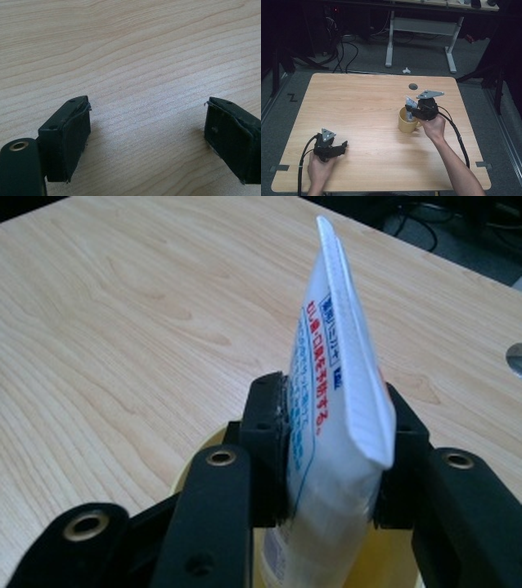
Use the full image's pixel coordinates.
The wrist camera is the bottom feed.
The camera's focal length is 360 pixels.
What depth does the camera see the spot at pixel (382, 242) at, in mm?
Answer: Around 379 mm
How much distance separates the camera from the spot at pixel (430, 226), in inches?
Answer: Around 59 in
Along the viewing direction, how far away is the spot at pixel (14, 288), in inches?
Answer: Around 14 in
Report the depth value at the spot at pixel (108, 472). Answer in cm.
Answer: Around 24 cm
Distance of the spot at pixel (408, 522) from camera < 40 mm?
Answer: No
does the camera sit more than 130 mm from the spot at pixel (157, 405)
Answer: Yes
